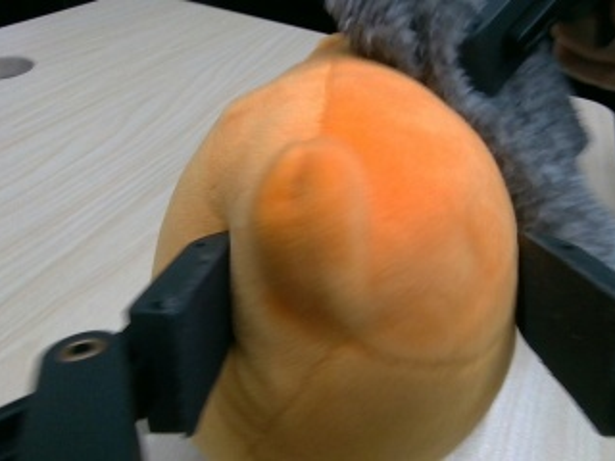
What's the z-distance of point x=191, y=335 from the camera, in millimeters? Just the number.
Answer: 68
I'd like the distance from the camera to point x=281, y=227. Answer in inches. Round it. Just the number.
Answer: 3
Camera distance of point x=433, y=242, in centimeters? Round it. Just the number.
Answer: 7
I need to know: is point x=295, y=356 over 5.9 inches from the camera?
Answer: No
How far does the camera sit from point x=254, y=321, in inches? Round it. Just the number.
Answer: 3
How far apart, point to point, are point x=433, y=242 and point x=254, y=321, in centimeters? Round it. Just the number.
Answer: 4
